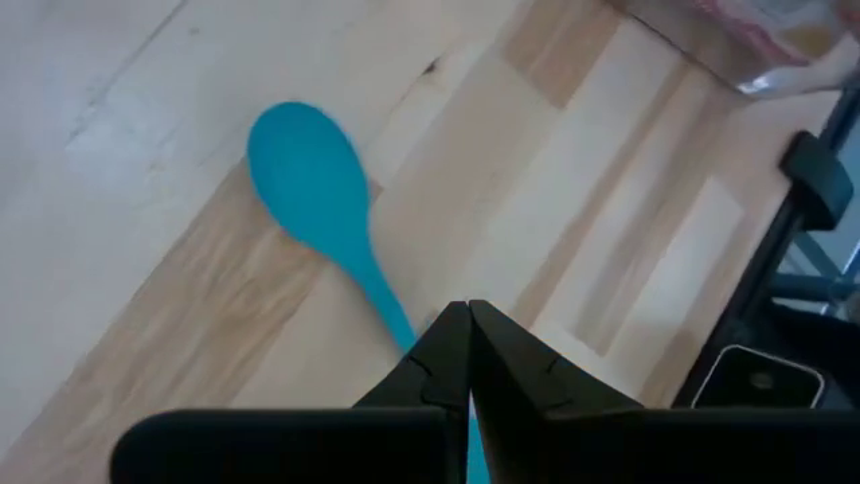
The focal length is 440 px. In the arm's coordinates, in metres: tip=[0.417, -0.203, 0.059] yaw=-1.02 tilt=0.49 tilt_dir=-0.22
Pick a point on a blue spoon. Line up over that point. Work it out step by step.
Blue spoon: pixel (309, 180)
Where the gripper would land: (400, 294)
Offset right in the image ~ -0.035 m
Offset up in the image ~ 0.042 m
Image right, in the arm's axes = (cos(yaw), sin(yaw)) = (cos(-1.02), sin(-1.02)) = (0.523, -0.852)
Image up, in the arm's axes = (-sin(yaw), cos(yaw)) = (0.852, 0.523)
Move = offset right * image right + offset up * image up = -0.035 * (0.523, -0.852) + 0.042 * (0.852, 0.523) = (0.017, 0.052) m
Goal = tip + move = (0.417, -0.203) + (0.017, 0.052) = (0.434, -0.151) m
Length of the move = sqrt(0.017**2 + 0.052**2) = 0.055 m
Lined up already (within 0.02 m)? 0.055 >= 0.02, so no
